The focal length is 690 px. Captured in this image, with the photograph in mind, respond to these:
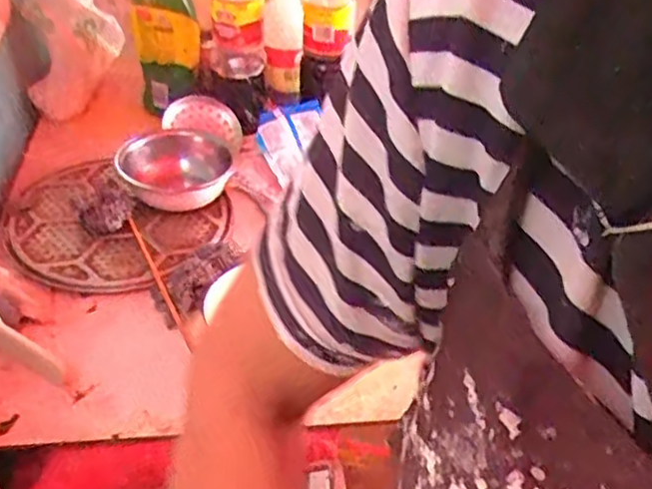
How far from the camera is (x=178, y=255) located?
853mm

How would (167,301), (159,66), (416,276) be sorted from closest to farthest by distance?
(416,276) → (167,301) → (159,66)

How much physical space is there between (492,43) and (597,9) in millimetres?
33

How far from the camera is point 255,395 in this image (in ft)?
1.127

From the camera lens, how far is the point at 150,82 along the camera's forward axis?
39.36 inches

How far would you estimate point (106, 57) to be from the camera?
3.578 ft

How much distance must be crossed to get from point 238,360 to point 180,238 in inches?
21.79

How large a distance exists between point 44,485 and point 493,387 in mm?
584

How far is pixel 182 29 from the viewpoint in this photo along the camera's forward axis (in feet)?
3.182

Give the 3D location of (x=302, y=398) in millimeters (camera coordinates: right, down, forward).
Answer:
(-12, 80, 358)

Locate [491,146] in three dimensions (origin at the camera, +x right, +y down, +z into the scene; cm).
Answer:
(5.4, -3.2, 22.6)

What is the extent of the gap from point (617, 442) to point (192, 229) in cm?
74.6

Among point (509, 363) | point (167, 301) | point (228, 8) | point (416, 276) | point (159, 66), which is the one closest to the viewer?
point (509, 363)

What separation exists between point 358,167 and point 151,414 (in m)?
0.510

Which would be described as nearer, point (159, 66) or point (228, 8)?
point (228, 8)

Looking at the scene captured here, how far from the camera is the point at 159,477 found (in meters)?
0.707

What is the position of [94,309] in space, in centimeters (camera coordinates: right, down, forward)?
(-26.6, 7.5, 80.0)

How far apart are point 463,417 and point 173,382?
0.528 meters

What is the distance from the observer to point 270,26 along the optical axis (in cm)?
97.2

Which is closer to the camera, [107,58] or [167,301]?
[167,301]

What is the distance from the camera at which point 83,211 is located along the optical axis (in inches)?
34.00

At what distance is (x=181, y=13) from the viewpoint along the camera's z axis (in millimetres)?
947

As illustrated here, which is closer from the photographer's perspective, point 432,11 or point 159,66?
point 432,11
